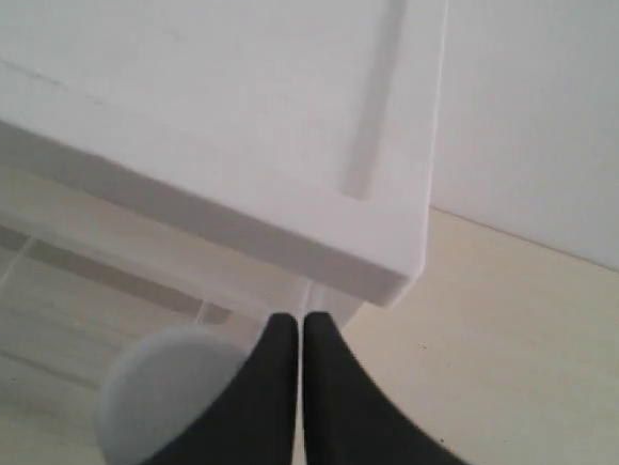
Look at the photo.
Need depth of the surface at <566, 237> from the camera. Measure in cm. 50.6 cm.
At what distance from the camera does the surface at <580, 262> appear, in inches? 20.7 in.
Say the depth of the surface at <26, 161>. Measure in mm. 148 mm.
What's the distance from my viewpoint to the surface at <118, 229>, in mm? 218 mm.
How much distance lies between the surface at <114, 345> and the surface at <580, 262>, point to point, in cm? 43.5 cm.
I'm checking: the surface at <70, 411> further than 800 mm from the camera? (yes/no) No.
